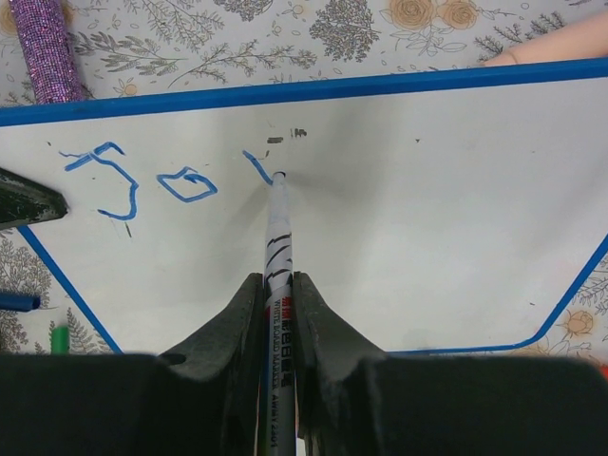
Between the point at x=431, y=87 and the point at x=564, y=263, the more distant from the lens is the point at x=564, y=263.
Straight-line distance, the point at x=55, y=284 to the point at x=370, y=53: 32.9 cm.
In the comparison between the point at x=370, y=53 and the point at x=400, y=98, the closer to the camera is the point at x=400, y=98.
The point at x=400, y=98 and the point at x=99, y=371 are 14.5 cm apart.
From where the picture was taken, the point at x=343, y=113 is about 15.7 cm away.
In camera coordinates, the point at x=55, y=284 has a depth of 32.7 cm.
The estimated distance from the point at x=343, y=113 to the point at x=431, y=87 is 3.3 cm.
